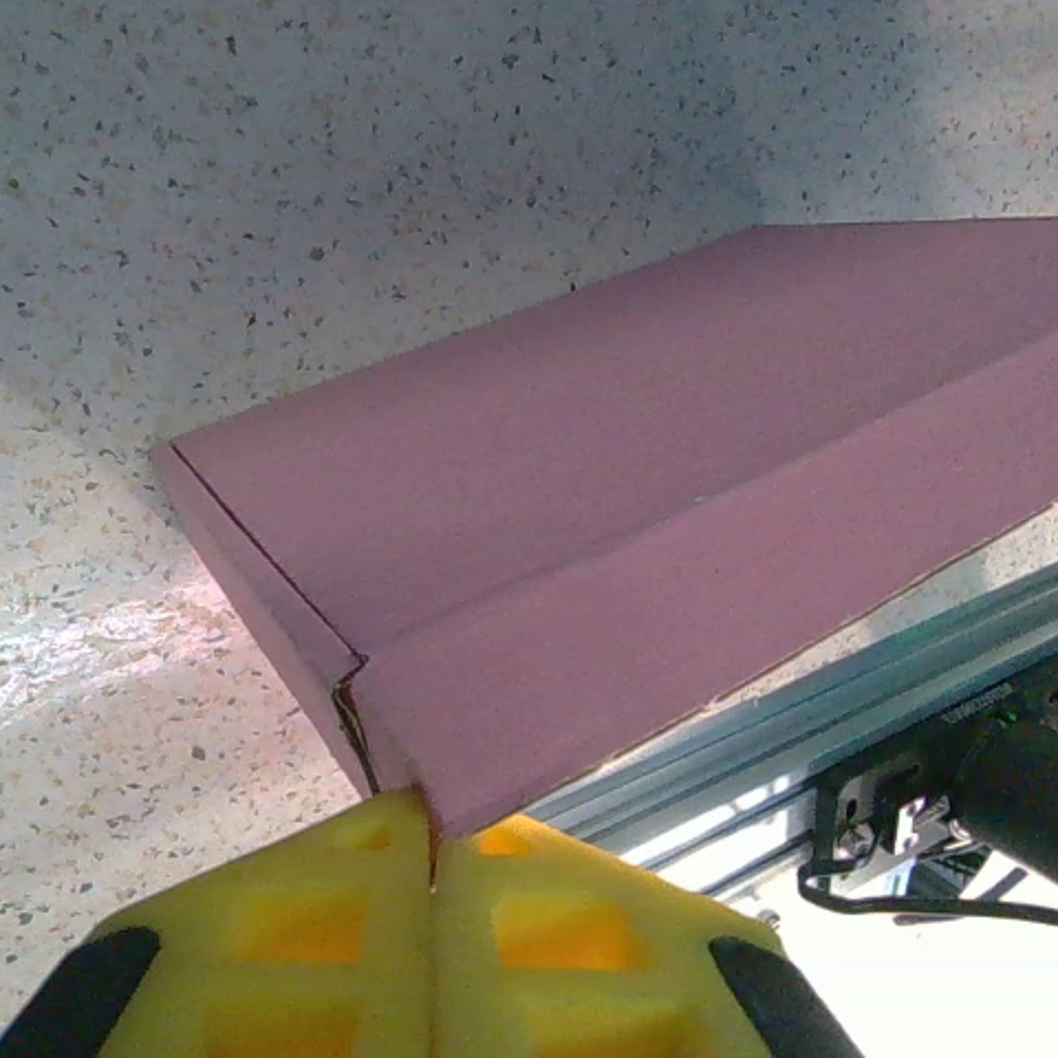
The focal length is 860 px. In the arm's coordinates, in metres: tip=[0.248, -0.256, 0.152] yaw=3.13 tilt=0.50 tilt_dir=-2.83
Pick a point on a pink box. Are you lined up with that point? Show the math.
Pink box: pixel (662, 574)
Spot straight below the gripper: (370, 766)
Gap right in the picture ≈ 0.035 m
Gap up in the picture ≈ 0.023 m
Picture right, in the arm's axes = (cos(yaw), sin(yaw)) = (cos(3.13), sin(3.13)) = (-1.000, 0.012)
Picture up, in the arm's axes = (-sin(yaw), cos(yaw)) = (-0.012, -1.000)
Move = gap right · picture right + gap up · picture up = 0.035 · (-1.000, 0.012) + 0.023 · (-0.012, -1.000) = (-0.035, -0.023) m
Goal = tip + move = (0.248, -0.256) + (-0.035, -0.023) = (0.213, -0.279) m
Distance to move = √((-0.035)² + (-0.023)²) = 0.042 m
Lined up (within 0.02 m)? 0.042 ≥ 0.02, so no
